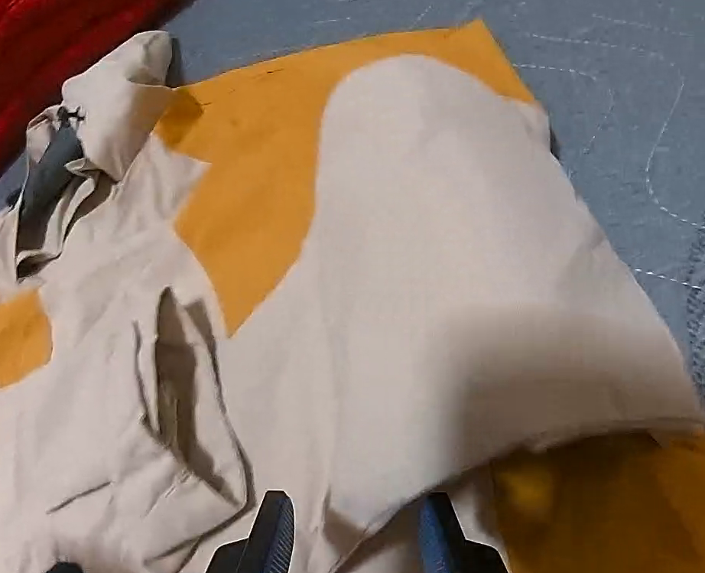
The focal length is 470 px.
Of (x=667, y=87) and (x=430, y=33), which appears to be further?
(x=430, y=33)

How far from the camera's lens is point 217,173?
27.8cm

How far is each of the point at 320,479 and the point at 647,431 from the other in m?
0.126

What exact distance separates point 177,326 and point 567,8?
0.313 meters

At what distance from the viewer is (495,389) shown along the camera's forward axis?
0.136 metres

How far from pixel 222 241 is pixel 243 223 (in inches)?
0.60

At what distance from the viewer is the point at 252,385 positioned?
21.0 centimetres

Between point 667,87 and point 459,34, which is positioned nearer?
point 667,87

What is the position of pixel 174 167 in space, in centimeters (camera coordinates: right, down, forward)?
(-11.1, -8.0, 28.2)

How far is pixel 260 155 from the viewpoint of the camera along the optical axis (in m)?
0.272

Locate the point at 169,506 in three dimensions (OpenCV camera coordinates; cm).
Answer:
(-8.4, 9.6, 18.6)

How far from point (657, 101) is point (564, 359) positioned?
0.569ft

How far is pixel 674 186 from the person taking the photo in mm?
182

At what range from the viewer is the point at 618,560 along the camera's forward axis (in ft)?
0.404

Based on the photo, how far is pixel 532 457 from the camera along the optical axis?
14.8cm

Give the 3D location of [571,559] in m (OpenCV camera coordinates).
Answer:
(0.077, 0.090, 0.130)

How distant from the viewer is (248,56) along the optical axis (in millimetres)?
361

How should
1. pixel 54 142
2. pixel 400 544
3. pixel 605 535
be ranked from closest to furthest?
pixel 605 535 < pixel 400 544 < pixel 54 142

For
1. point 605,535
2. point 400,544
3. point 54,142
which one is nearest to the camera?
point 605,535

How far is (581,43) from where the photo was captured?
0.777 ft

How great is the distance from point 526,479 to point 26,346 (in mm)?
333

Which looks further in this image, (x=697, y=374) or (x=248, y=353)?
(x=248, y=353)

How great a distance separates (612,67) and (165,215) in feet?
0.919
